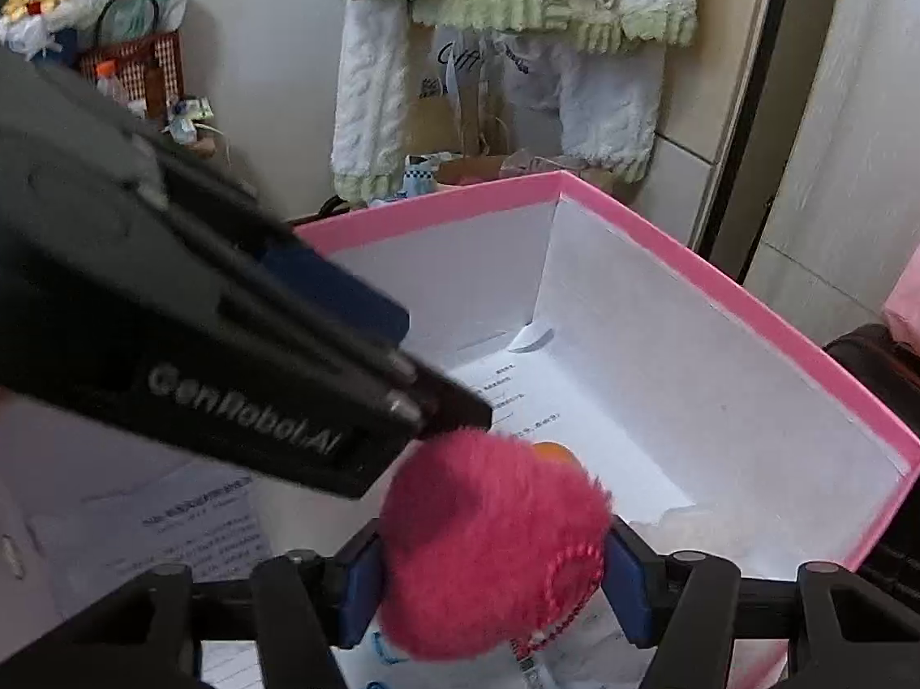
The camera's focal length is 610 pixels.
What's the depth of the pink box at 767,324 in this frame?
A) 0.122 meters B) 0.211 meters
B)
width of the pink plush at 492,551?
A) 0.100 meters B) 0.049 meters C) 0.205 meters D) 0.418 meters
B)
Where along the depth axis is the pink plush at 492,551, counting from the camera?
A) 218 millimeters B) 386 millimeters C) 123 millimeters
C)
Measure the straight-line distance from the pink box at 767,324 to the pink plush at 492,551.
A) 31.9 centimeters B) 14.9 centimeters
B)
